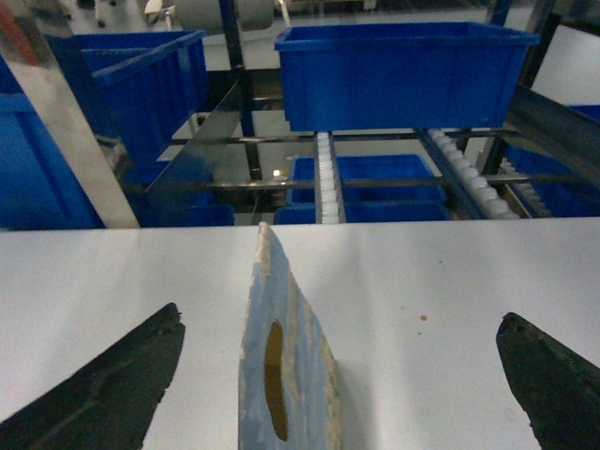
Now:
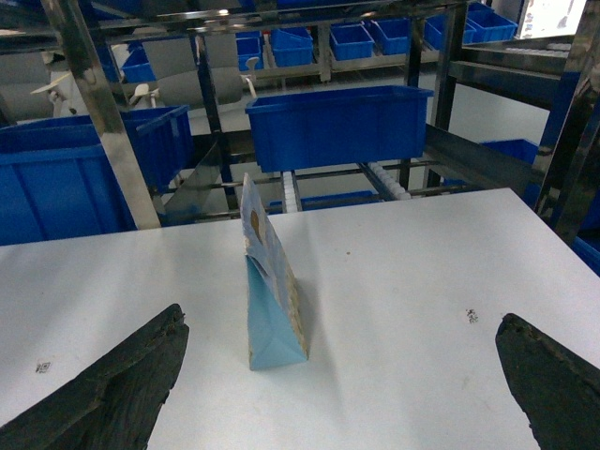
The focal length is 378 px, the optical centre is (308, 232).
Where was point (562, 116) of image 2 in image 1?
out of view
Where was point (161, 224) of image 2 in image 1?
[139, 222]
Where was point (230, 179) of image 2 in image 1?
[251, 132]
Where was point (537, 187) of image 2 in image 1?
out of view
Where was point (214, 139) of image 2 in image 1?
[234, 77]
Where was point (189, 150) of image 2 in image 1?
[203, 90]
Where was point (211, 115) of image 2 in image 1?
[232, 45]
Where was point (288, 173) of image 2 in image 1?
[324, 136]
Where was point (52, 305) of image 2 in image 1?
out of view
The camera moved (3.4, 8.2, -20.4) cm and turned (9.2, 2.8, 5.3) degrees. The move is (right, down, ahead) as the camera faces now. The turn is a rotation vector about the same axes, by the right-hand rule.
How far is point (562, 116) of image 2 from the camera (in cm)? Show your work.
Same point in image 1: out of view, so can't triangulate
Depth: about 55.8 cm
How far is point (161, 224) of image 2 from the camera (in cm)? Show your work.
Same point in image 1: (139, 222)
Lens distortion: small
With the camera's turn undone = (139, 222) rotated by (-9.2, -2.8, -5.3) degrees = (117, 301)
Parallax in y = 301 - 224 = 77 px
Pixels from centre = 301 - 232 = 69 px
Depth = (focal length * move down - pixels from centre * move ahead) / parallax = (378 * 8.2 - 69 * (-20.4)) / 77 = (3099.6 - (-1407.6)) / 77 = 4507.2 / 77 = 58.5 cm
